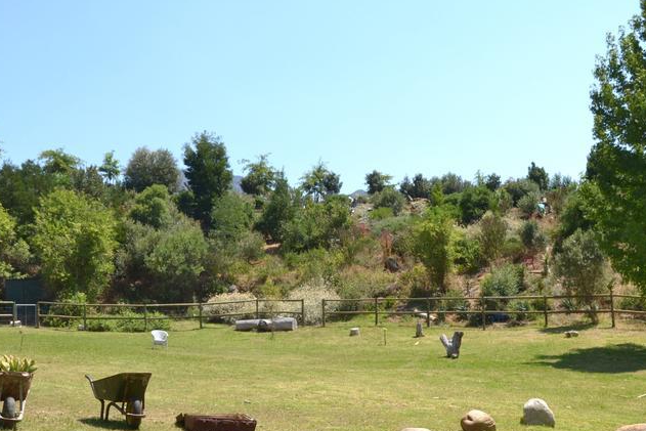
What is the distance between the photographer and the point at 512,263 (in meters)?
40.0

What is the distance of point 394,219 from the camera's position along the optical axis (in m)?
50.6

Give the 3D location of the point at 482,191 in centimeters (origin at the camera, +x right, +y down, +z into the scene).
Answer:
(1148, -169, 5386)

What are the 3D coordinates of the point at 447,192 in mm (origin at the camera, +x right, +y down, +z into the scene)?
(11034, -1982, 66352)

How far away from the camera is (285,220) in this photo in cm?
5432

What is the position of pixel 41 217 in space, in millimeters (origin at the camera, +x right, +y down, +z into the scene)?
(-15569, 169, 43428)

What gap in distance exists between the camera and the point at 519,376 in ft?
59.7

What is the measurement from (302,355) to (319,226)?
2700 centimetres

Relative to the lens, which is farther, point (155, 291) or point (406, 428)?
point (155, 291)

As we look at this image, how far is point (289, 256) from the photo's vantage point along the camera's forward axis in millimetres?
47199

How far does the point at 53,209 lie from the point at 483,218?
2387 cm

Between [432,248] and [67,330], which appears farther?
[432,248]

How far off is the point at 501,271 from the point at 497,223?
22.1 feet

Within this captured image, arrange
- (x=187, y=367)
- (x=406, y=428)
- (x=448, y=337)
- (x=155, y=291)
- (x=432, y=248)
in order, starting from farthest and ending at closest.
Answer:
(x=155, y=291)
(x=432, y=248)
(x=448, y=337)
(x=187, y=367)
(x=406, y=428)

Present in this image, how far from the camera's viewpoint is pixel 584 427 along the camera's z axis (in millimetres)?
11779

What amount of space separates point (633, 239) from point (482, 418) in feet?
41.4

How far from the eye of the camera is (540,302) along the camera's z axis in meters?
31.5

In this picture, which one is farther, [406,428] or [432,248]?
[432,248]

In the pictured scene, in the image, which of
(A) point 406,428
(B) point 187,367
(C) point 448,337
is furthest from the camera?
(C) point 448,337

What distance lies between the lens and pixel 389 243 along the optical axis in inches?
1802

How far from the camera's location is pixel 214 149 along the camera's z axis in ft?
220

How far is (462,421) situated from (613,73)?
1613cm

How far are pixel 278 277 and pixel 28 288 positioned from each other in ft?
44.8
